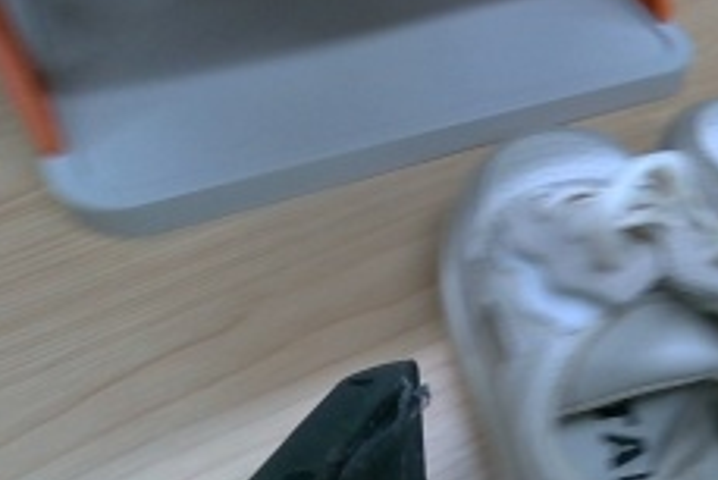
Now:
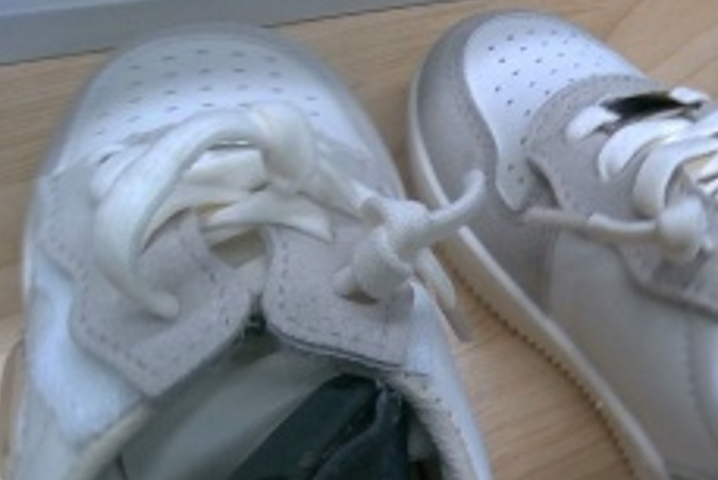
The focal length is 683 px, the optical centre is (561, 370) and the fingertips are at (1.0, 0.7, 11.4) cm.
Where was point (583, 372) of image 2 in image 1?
out of view
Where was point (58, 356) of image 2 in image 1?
[539, 297]
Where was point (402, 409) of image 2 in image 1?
out of view
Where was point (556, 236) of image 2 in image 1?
out of view
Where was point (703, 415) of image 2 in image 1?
out of view
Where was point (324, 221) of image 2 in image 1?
[688, 222]
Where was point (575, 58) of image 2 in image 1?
out of view
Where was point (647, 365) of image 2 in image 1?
out of view
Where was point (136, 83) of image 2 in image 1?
[523, 161]
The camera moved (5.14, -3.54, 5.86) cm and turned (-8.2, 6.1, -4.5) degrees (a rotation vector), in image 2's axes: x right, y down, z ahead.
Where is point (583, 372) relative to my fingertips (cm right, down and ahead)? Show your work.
Same point in image 1: out of view, so can't triangulate
Estimated depth ≈ 14.6 cm
Right of the camera = (x - centre x) × depth / focal length = (583 - 561) × 14.6 / 683 = 0.5 cm
Down from the camera = (y - centre y) × depth / focal length = (372 - 370) × 14.6 / 683 = 0.0 cm
From the fingertips = (right, down, depth) - fingertips = (0.5, 0.0, 14.6) - (1.0, 0.7, 11.4) = (-0.5, -0.7, 3.2) cm
Between the fingers? no
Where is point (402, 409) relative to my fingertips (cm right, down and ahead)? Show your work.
Same point in image 1: out of view, so can't triangulate
Estimated depth ≈ 9.1 cm
Right of the camera = (x - centre x) × depth / focal length = (402 - 561) × 9.1 / 683 = -2.1 cm
Down from the camera = (y - centre y) × depth / focal length = (409 - 370) × 9.1 / 683 = 0.5 cm
From the fingertips = (right, down, depth) - fingertips = (-2.1, 0.5, 9.1) - (1.0, 0.7, 11.4) = (-3.1, -0.2, -2.3) cm
Between the fingers? maybe
